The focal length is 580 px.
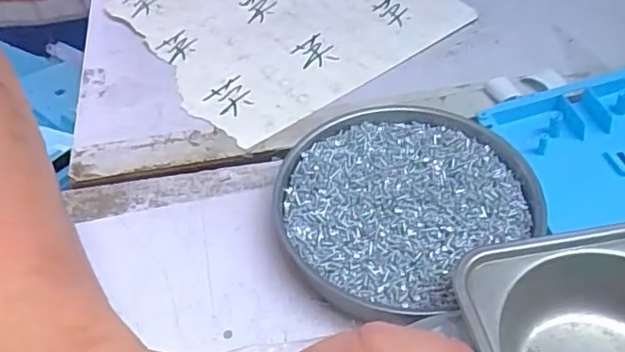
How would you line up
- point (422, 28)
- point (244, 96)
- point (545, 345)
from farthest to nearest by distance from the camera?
point (422, 28) → point (244, 96) → point (545, 345)

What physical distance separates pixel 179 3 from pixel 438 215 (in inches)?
11.11

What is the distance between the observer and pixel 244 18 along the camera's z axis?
457 mm

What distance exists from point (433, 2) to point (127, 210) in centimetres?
27.9

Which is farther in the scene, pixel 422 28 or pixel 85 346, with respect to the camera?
pixel 422 28

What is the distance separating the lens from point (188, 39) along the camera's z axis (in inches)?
17.23

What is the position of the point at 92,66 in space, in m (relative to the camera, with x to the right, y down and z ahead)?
(-0.160, -0.080, 0.427)

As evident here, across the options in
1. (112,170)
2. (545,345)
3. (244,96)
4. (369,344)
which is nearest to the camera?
(369,344)

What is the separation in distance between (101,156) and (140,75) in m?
0.08

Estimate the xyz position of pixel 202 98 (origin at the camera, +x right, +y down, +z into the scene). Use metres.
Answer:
(-0.073, -0.052, 0.392)

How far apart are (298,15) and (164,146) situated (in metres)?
0.16

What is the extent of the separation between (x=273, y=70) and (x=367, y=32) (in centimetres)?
7.8

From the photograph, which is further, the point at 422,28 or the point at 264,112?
the point at 422,28

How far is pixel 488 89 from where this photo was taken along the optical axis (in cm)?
38.3

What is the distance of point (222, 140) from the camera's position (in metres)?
0.37

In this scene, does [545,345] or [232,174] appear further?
[232,174]

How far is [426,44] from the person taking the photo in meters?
0.42

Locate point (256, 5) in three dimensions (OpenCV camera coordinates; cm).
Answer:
(-4.4, -13.5, 46.1)

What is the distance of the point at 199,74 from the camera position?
41.1 cm

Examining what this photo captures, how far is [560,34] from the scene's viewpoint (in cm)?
42.4

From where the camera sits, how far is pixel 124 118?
0.39m

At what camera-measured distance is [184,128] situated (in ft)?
1.22

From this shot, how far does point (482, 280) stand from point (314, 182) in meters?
0.11
